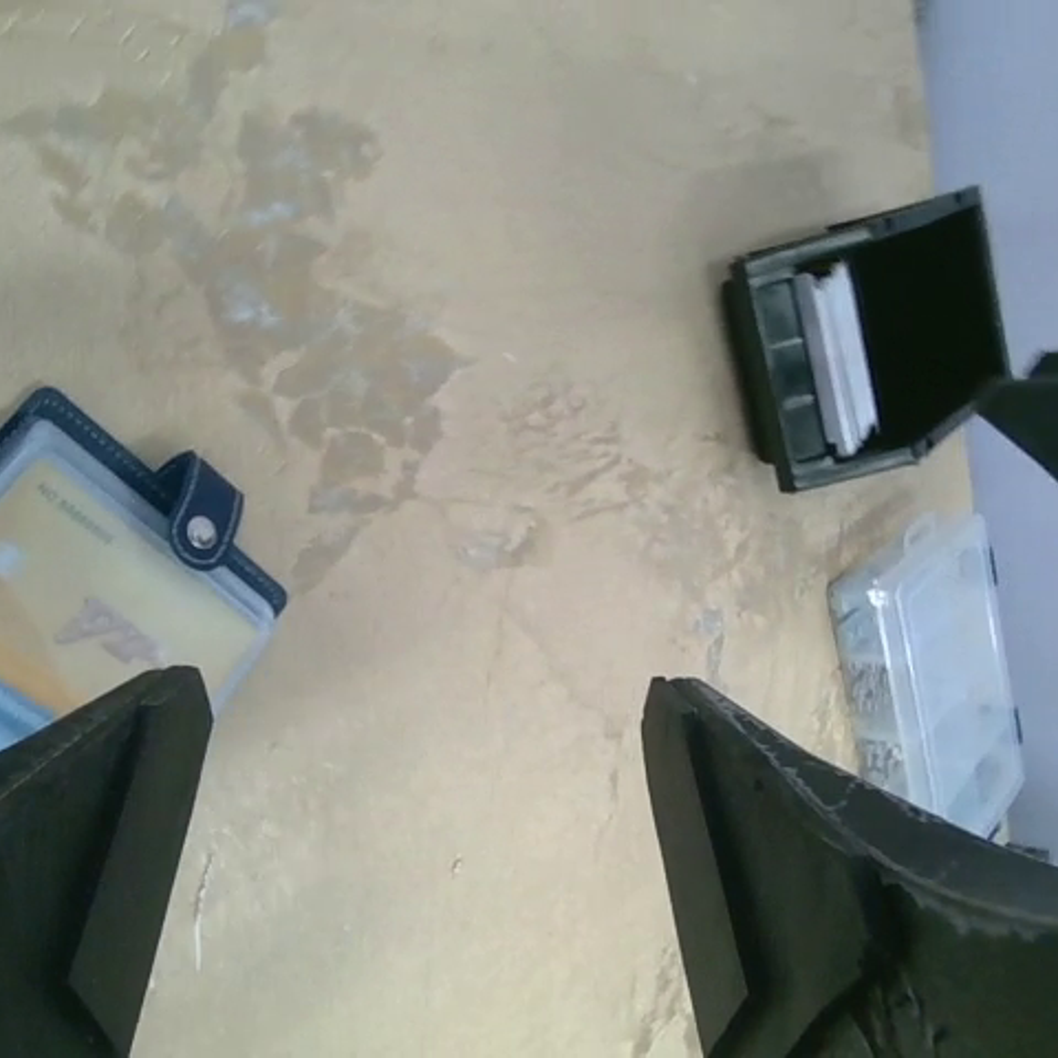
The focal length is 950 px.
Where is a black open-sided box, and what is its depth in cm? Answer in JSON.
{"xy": [915, 252], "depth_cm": 50.2}
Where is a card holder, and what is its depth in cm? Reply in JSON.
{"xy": [65, 578], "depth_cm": 26.6}
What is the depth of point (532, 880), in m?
0.40
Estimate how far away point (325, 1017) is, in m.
0.34
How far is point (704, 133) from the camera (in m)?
0.49
